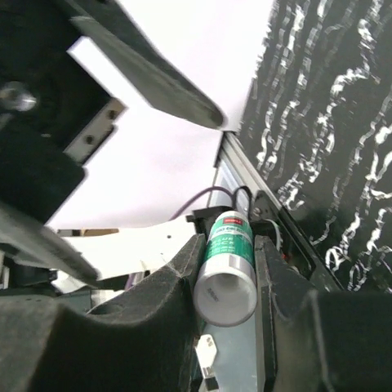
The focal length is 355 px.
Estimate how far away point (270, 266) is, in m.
0.102
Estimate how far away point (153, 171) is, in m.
0.784
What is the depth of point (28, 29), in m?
0.169
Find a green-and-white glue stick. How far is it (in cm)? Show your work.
Location: (226, 269)
Edges: (201, 269), (254, 269)
Size in the image = 254 − 201 = 53 px
Actual size ≈ 1.5 cm
Distance from the camera = focal length × actual size ÷ size in the image = 355 × 1.5 ÷ 53 = 10.0 cm
